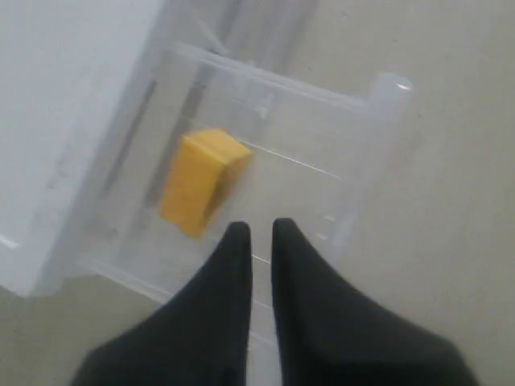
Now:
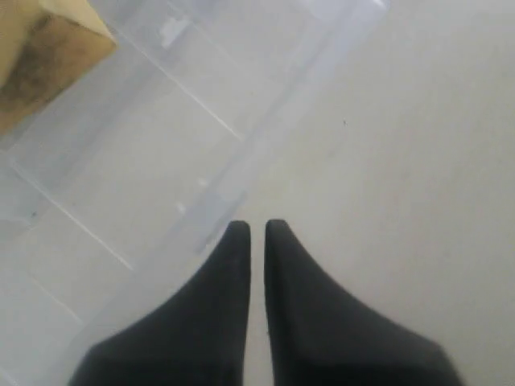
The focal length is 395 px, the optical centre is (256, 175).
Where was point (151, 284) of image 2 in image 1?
hidden
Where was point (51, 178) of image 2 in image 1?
[203, 235]
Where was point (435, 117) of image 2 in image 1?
[477, 83]
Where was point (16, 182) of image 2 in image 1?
[185, 246]
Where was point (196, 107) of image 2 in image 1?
[279, 147]
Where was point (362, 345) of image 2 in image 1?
on the gripper
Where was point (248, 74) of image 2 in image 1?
[308, 106]
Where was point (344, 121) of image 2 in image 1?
[399, 116]
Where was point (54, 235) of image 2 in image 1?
hidden
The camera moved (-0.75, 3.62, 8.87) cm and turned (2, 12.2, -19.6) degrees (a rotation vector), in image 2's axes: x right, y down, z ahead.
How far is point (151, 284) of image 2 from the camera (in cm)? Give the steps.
Same point in image 1: hidden, so can't triangulate
Depth by eye ≈ 29.3 cm
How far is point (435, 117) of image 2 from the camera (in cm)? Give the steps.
Same point in image 1: (477, 83)
Lens distortion: small
With the camera's turn undone = (477, 83) rotated by (-2, -12.2, 19.6) degrees = (391, 163)
Parallax in y = 163 − 117 = 46 px
Pixels from centre = 163 − 175 = -12 px
Depth = (focal length × move down − pixels from centre × move ahead) ÷ parallax = (395 × 3.62 − (-12) × 8.87) ÷ 46 = (1429.9 − (-106.44)) ÷ 46 = 1536.34 ÷ 46 = 33.4 cm
